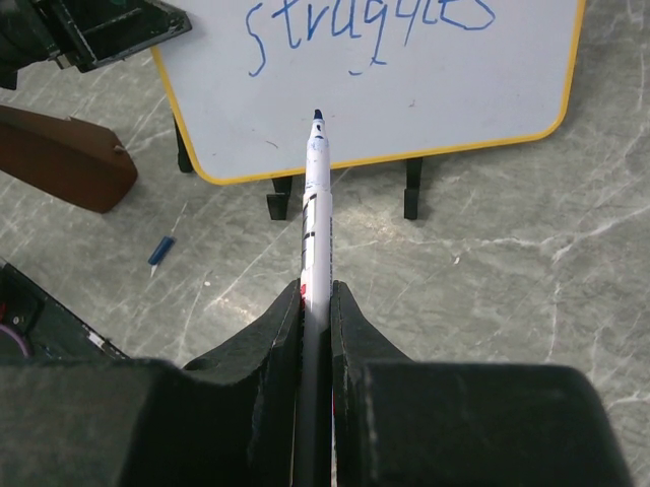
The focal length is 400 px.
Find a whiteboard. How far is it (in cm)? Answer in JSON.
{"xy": [409, 78], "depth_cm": 33.5}
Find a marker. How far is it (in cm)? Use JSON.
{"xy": [312, 451], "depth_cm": 10.2}
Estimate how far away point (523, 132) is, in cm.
35.7
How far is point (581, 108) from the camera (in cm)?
37.7
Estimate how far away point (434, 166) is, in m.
0.41
